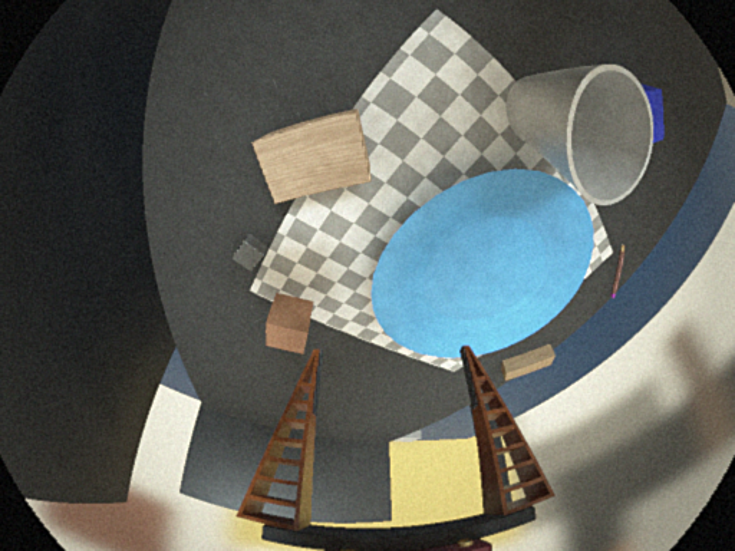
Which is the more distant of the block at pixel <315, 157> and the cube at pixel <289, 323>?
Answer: the cube
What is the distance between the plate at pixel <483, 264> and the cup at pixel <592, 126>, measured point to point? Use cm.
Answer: 15 cm
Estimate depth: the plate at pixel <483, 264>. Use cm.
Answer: 22 cm
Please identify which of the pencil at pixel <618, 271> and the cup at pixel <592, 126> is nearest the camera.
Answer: the cup
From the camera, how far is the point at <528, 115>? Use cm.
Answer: 10 cm
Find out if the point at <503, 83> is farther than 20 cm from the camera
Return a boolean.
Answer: false
